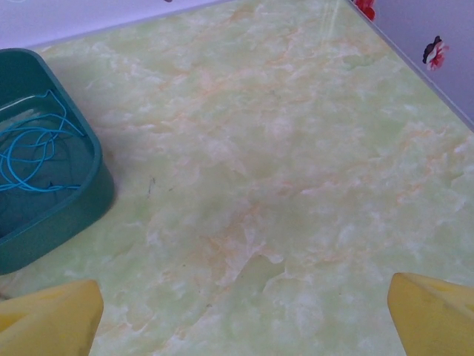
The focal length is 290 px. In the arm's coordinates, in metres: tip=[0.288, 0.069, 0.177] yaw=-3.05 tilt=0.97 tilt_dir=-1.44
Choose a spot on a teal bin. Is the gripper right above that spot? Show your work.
Teal bin: at (67, 208)
Going straight down, the gripper lands at: (258, 327)
Error right in the image ≈ -0.147 m
Error up in the image ≈ 0.084 m
Image right, in the arm's axes = (cos(yaw), sin(yaw)) = (cos(-3.05), sin(-3.05)) = (-0.996, -0.091)
Image up, in the arm's axes = (-sin(yaw), cos(yaw)) = (0.091, -0.996)
Move = error right × image right + error up × image up = -0.147 × (-0.996, -0.091) + 0.084 × (0.091, -0.996) = (0.154, -0.070) m
Target = tip + move = (0.288, 0.069) + (0.154, -0.070) = (0.442, -0.001) m
Distance to move = √(0.154² + (-0.070)²) = 0.169 m
Lined up (within 0.02 m)? 0.169 ≥ 0.02, so no
